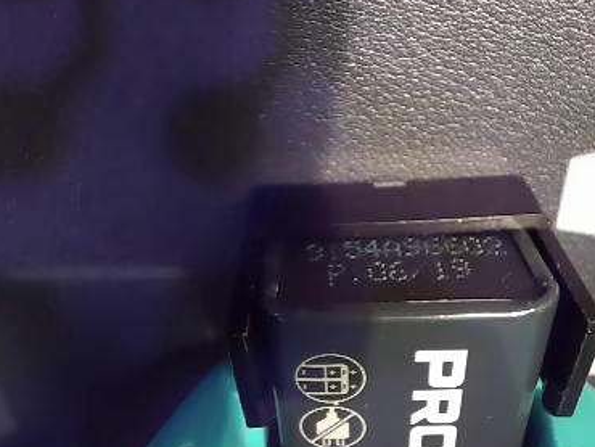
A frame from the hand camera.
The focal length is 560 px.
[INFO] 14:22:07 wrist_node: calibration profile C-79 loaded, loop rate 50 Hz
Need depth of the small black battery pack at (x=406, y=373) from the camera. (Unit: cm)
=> Approximately 8.9 centimeters
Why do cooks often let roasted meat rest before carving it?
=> Resting helps the meat hold on to its juices when it is cut.
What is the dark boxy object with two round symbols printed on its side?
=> A battery, likely a 9-volt.
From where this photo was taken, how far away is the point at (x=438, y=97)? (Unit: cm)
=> Approximately 10.1 centimeters
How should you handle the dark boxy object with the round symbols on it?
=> Hold it gently by its sides, without crushing it or letting metal bridge its terminals.
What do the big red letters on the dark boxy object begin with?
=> The big letters are white rather than red, and the part in view begins with "PRO".
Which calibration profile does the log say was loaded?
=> The log says calibration profile C-79 was loaded.
